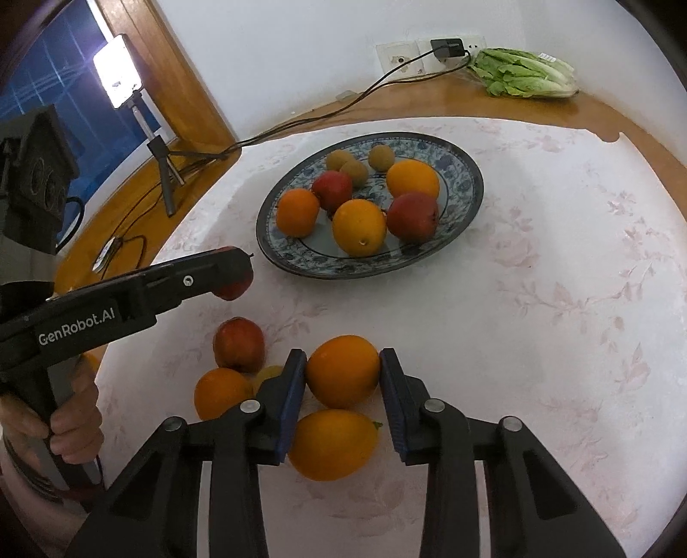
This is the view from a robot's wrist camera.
Next, the distance between the plate seen at (x=468, y=172) and the white flowered cloth seen at (x=558, y=301). Give it in inches.
4.3 in
Next, the distance between the point at (x=484, y=270) and the orange seen at (x=333, y=444). Give it in inches.
4.7 in
Next, the distance between the point at (x=231, y=185) and the point at (x=489, y=454). Give it in inches.
14.6 in
Next, the distance between the point at (x=428, y=89) and the point at (x=161, y=156). Give it in inches.
19.3 in
Next, the distance between the point at (x=473, y=125) and the point at (x=364, y=374). Give it in inches.
11.1 in
From the camera, how far is the orange seen at (x=333, y=444)? Give it in inches.
3.6 in
